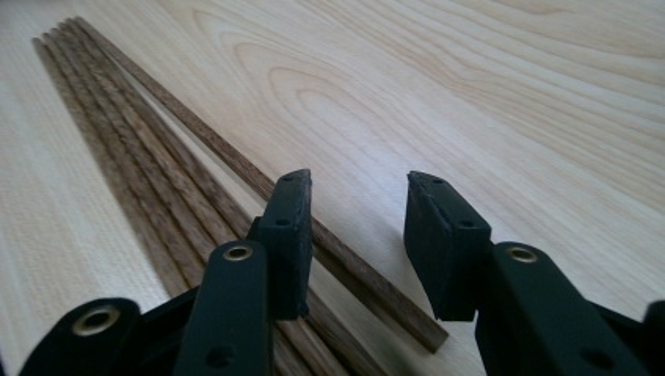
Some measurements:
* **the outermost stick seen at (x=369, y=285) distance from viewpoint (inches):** 4.2
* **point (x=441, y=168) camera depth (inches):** 5.0
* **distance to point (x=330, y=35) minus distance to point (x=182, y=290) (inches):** 2.7
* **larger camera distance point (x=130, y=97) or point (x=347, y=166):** point (x=130, y=97)
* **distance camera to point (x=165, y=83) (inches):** 6.5
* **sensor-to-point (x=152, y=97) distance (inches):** 6.3
